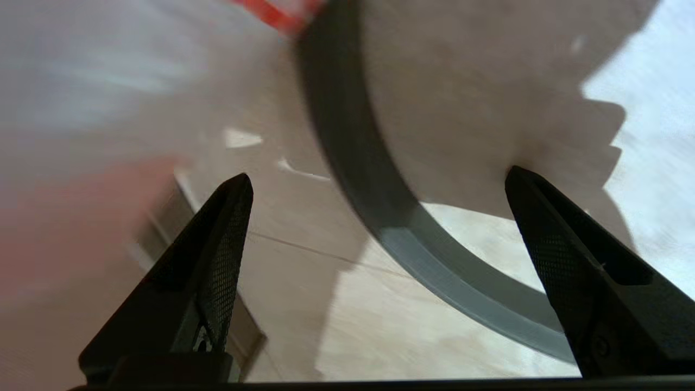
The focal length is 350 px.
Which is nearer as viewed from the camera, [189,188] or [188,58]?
[188,58]

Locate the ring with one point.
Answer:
[434,260]

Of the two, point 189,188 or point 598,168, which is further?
point 189,188

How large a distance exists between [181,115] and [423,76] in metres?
0.12

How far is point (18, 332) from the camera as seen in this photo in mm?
171

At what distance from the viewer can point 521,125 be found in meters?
0.13

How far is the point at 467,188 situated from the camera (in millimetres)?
156

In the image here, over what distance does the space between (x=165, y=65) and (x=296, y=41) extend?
6.6cm

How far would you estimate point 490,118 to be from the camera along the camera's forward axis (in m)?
0.13

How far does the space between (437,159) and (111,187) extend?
0.589 ft

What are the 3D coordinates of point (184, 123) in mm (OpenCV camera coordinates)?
(-83, -39, 180)

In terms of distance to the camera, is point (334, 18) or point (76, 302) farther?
point (76, 302)

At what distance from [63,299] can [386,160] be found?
0.607ft

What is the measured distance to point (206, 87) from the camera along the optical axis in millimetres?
160

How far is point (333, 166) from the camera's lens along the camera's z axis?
16.4cm

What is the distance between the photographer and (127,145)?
0.19 m

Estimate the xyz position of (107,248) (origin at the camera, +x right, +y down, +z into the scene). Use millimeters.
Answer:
(-139, 28, 205)

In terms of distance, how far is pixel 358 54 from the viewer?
0.432ft
